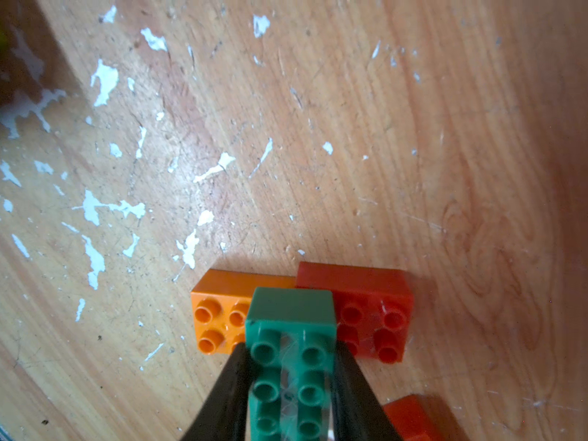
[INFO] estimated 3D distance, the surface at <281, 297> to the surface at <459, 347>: 9.8 cm
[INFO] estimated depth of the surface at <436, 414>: 14.0 cm
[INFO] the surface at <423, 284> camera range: 11.7 cm
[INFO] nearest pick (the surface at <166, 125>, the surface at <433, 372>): The surface at <166, 125>
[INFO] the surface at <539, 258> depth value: 10.7 cm
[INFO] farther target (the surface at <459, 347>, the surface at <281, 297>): The surface at <459, 347>
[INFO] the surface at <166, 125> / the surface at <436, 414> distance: 19.8 cm
